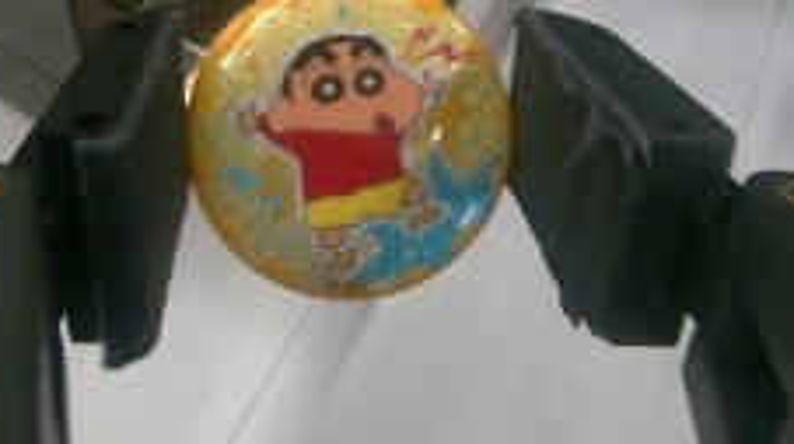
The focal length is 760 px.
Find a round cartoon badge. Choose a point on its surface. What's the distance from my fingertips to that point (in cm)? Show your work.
Where the fingertips would meet: at (331, 107), depth ≈ 10.8 cm
Round cartoon badge: at (351, 96), depth ≈ 9.2 cm
Forward = object depth - fingertip depth = 9.2 - 10.8 = -1.6 cm
Right of the fingertips ≈ 0.2 cm
Down from the fingertips ≈ -0.1 cm
Straight-line distance = sqrt(forward^2 + right^2 + down^2) = sqrt((-1.6)^2 + 0.2^2 + (-0.1)^2) = 1.6 cm
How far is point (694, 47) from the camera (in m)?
0.270
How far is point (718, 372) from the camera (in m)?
0.073
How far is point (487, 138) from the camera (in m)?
0.095
